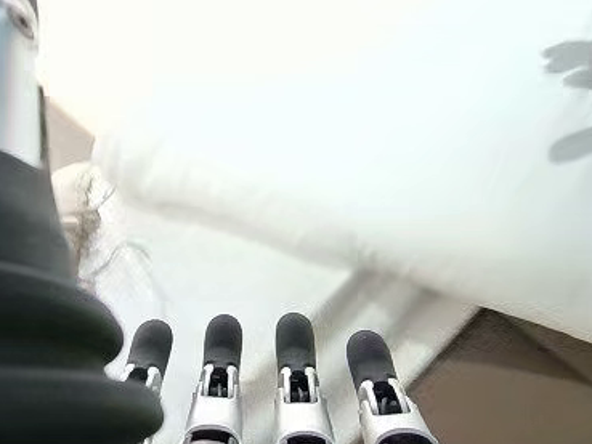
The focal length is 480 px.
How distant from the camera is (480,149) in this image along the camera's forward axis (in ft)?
1.50

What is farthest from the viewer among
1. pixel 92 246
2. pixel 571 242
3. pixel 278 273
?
pixel 92 246

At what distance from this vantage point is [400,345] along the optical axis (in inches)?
22.22

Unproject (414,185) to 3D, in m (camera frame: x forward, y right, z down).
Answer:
(0.481, 0.108, -0.032)

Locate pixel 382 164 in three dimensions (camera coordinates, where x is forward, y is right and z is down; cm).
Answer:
(51.0, 8.3, -5.6)

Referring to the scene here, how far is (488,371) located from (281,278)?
24.8 centimetres

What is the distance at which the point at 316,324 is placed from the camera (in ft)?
1.76

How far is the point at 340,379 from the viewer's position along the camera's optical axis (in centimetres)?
56.1

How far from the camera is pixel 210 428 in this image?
12.1 cm

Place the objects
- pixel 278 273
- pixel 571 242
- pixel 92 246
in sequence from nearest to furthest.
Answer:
pixel 571 242
pixel 278 273
pixel 92 246

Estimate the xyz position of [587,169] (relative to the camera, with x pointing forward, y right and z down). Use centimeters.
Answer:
(41.9, 22.1, -3.8)

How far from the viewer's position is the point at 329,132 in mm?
579

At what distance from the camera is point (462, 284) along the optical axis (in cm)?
45.5

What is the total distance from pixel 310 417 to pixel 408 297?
43.7 centimetres

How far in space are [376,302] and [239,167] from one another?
0.27 meters

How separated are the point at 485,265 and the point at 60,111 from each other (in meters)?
2.44

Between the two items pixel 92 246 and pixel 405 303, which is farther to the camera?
pixel 92 246

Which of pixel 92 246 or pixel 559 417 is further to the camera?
pixel 92 246

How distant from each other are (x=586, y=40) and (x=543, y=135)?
0.267ft

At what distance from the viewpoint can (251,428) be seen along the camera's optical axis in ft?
1.81

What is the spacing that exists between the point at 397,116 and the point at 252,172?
0.662ft

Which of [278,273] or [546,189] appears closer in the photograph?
[546,189]

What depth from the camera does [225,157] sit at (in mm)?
705
